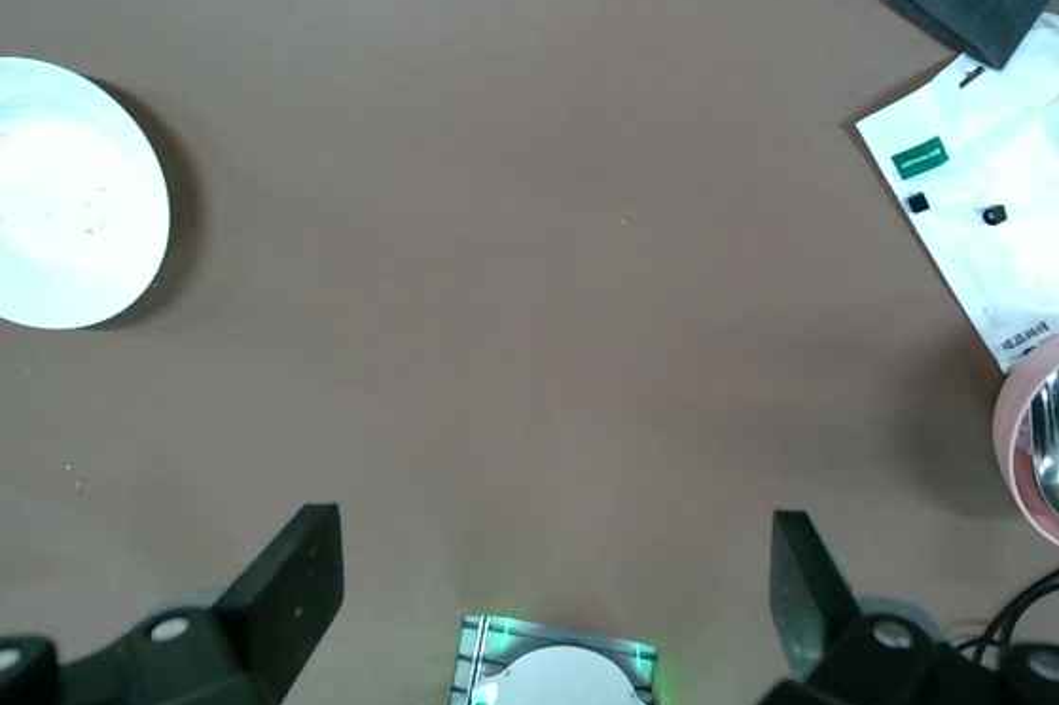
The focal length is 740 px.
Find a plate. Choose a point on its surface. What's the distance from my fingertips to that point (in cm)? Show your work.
Where the fingertips would meet: at (562, 527), depth ≈ 16.4 cm
Plate: at (82, 177), depth ≈ 62.0 cm
Ahead = object depth - fingertip depth = 62.0 - 16.4 = 45.6 cm
Right of the fingertips ≈ -44.0 cm
Down from the fingertips ≈ -13.1 cm
Distance = √(ahead² + right² + down²) = √(45.6² + (-44.0)² + (-13.1)²) = 64.7 cm
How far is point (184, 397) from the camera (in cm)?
67.2
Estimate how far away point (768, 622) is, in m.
0.71
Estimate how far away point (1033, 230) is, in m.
0.62
